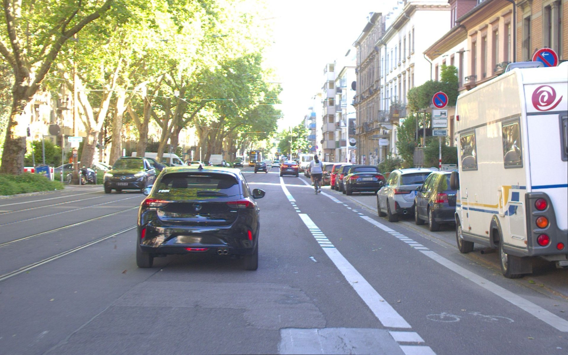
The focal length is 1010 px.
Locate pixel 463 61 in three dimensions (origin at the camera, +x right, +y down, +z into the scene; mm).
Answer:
(9828, -6015, 54868)

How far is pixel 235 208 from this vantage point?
13.3 meters

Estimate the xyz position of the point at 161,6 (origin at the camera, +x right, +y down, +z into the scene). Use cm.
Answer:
(-609, -842, 5122)

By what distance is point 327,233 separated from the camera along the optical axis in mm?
22238

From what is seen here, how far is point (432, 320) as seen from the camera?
10192 millimetres

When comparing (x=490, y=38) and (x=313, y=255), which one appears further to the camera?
(x=490, y=38)

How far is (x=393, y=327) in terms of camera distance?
9.58m

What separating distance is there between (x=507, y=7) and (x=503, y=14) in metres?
1.11

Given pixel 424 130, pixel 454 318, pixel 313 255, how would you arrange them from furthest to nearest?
pixel 424 130
pixel 313 255
pixel 454 318

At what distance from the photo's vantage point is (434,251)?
18536mm

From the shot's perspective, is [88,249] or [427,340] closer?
[427,340]

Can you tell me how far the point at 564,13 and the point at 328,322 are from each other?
27.8 m

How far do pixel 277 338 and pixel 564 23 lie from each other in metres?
28.7

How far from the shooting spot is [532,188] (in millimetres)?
12392

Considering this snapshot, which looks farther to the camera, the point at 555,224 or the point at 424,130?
the point at 424,130

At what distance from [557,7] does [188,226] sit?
26.3 metres

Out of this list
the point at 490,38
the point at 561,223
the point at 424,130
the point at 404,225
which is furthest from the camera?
the point at 424,130

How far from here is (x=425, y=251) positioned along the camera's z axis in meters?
18.5

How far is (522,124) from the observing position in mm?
12783

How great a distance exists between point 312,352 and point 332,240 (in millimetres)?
11927

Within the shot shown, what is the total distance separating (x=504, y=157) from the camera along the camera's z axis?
45.8 ft

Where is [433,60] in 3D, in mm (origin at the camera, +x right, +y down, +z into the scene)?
(10289, -7685, 68933)

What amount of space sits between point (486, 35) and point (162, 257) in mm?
37532
